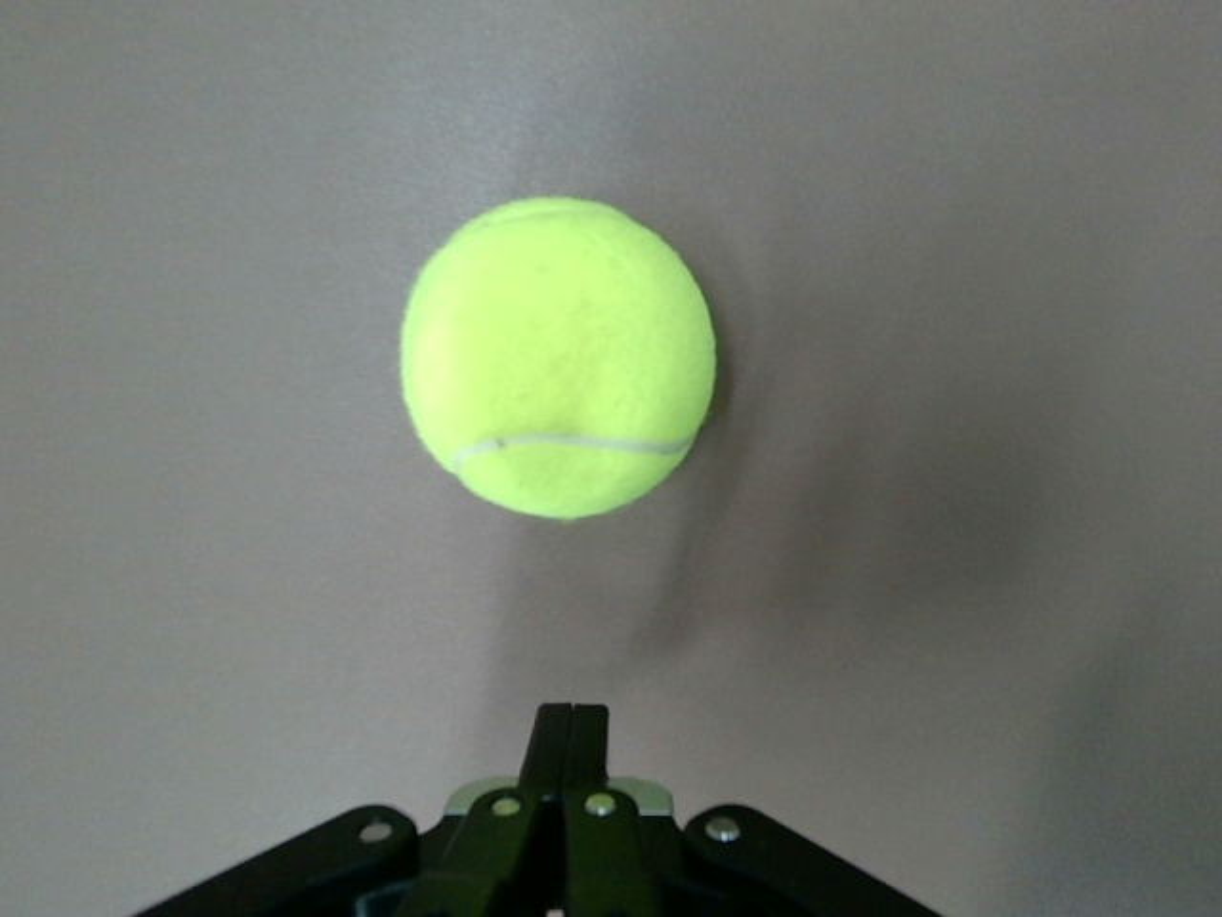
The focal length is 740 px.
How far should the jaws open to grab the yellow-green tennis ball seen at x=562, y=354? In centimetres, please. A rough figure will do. 6 centimetres
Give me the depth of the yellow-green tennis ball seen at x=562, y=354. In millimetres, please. 127 millimetres
